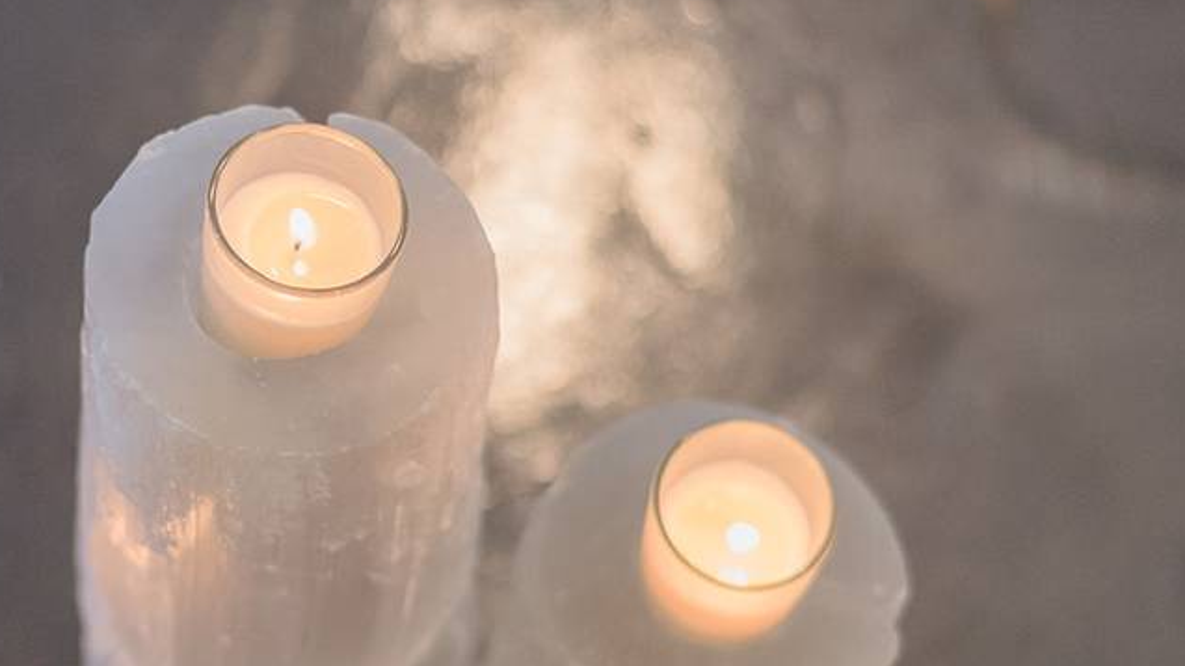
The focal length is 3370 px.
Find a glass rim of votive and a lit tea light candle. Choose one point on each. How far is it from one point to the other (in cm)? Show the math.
Glass rim of votive: pixel (332, 136), depth ≈ 80.8 cm
Lit tea light candle: pixel (298, 240), depth ≈ 81.1 cm
Gap across the image ≈ 2.6 cm
Depth gap = 81.1 - 80.8 = 0.3 cm
Straight-line distance = √(gap across the image² + depth gap²) = √(2.6² + 0.3²) = 2.6 cm
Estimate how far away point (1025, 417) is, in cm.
113.7
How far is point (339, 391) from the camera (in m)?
0.799
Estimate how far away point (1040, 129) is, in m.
1.200
